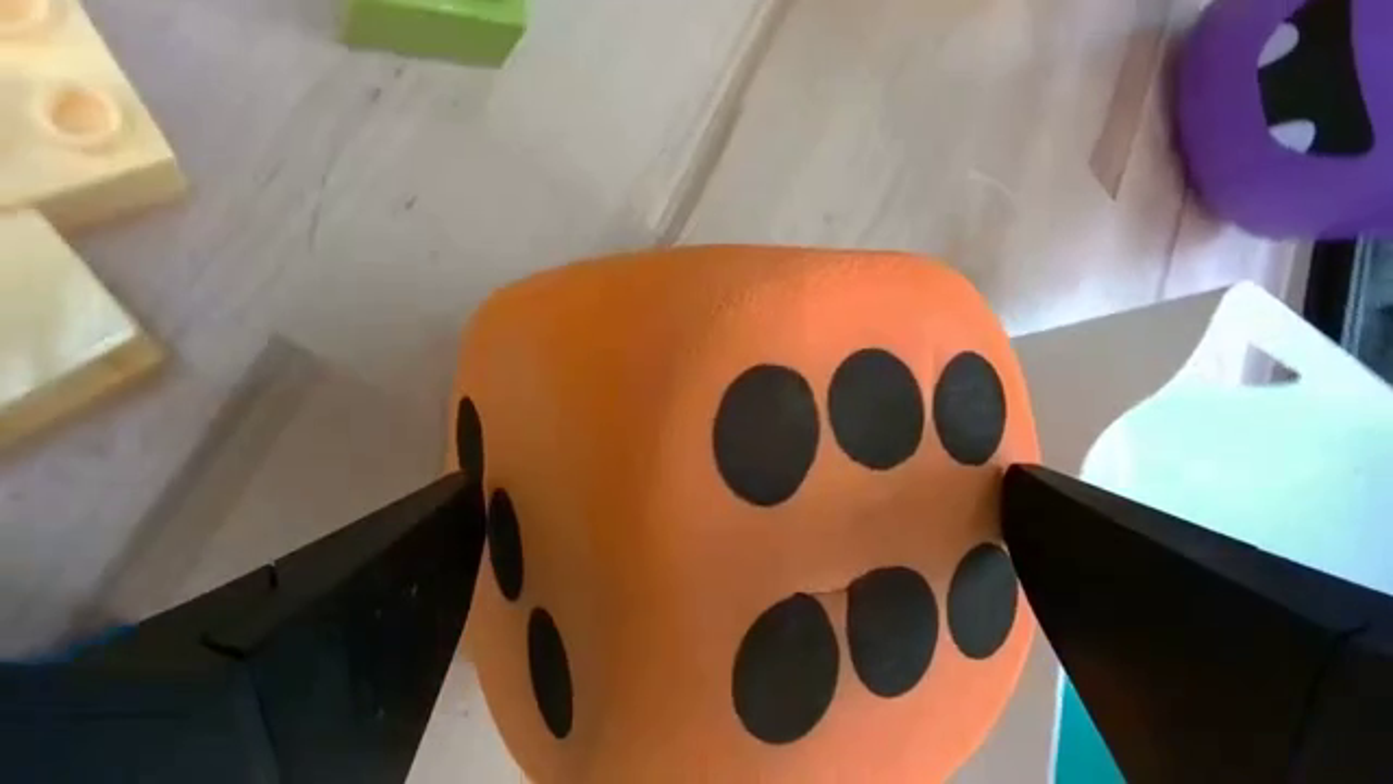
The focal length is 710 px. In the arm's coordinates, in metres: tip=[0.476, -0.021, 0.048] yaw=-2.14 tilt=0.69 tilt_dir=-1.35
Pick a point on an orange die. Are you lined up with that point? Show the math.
Orange die: at (730, 501)
Going straight down, the gripper lands at: (762, 508)
Gap right in the image ≈ -0.020 m
Gap up in the image ≈ 0.003 m
Image right, in the arm's axes = (cos(yaw), sin(yaw)) = (cos(-2.14), sin(-2.14)) = (-0.539, -0.842)
Image up, in the arm's axes = (-sin(yaw), cos(yaw)) = (0.842, -0.539)
Move = gap right × image right + gap up × image up = -0.020 × (-0.539, -0.842) + 0.003 × (0.842, -0.539) = (0.013, 0.015) m
New position = tip + move = (0.476, -0.021) + (0.013, 0.015) = (0.489, -0.006) m
Length of the move = √(0.013² + 0.015²) = 0.01985 m
Lined up (within 0.02 m)? 0.01985 < 0.02, so yes
